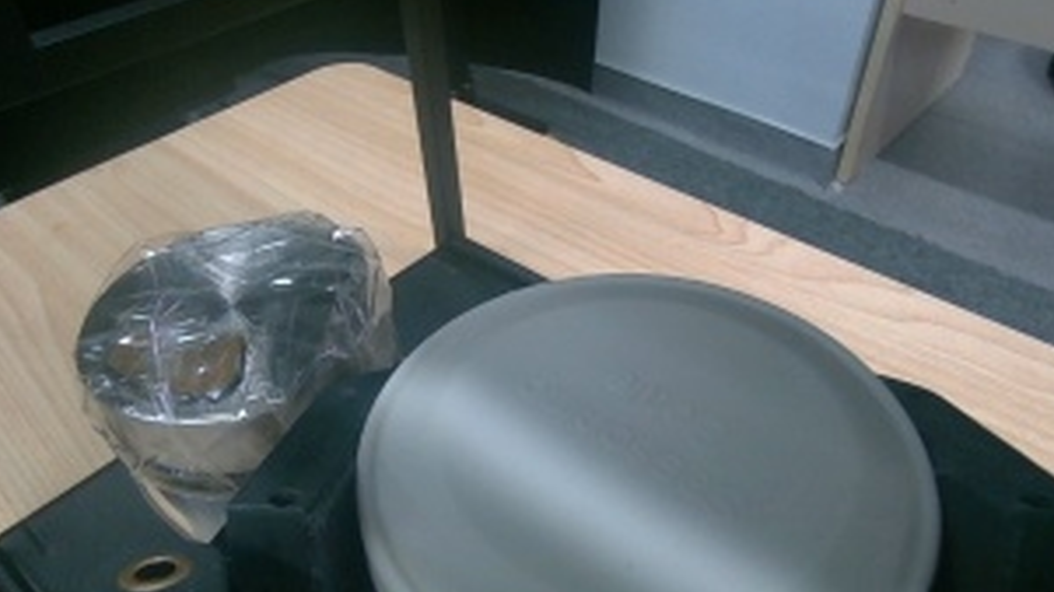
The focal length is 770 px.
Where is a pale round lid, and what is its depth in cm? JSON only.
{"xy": [649, 485], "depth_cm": 8.0}
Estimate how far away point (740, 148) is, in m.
1.73
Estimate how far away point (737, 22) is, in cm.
157.5
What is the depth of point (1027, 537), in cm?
7.2
